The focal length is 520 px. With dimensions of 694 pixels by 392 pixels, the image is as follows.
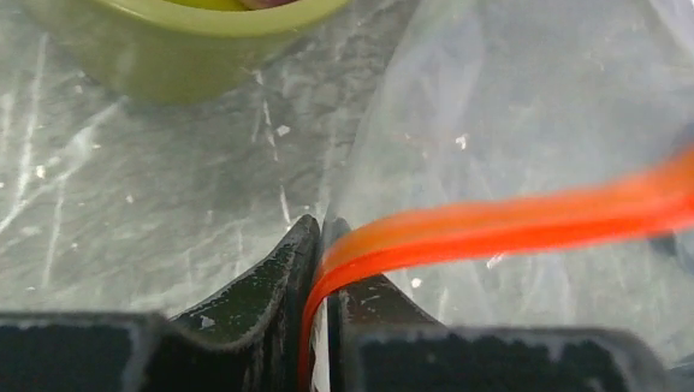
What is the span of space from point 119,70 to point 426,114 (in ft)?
0.731

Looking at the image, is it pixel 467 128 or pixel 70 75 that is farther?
pixel 467 128

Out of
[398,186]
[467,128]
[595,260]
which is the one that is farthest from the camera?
[595,260]

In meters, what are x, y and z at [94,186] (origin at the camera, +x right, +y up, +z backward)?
(-0.144, 0.005, -0.295)

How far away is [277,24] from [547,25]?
0.366 meters

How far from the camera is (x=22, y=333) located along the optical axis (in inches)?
1.35

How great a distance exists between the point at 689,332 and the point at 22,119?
0.562 m

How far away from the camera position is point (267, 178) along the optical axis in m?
0.338

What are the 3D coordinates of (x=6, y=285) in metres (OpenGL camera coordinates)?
(-0.178, -0.047, -0.272)

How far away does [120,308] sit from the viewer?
0.293 m

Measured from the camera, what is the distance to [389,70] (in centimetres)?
38.8

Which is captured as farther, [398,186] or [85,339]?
[398,186]

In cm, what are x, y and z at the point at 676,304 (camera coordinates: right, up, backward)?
(30.5, -10.0, -48.4)

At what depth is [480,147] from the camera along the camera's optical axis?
409 millimetres

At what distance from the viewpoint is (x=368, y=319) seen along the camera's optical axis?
0.080 meters

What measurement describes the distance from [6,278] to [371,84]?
0.256 m

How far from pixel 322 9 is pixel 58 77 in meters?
0.196

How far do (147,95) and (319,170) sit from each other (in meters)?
0.120

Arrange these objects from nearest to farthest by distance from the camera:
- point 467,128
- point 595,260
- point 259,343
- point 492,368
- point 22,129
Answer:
point 492,368 → point 259,343 → point 22,129 → point 467,128 → point 595,260

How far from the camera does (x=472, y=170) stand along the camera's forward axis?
40.2 centimetres

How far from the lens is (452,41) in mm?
413

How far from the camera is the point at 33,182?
282mm
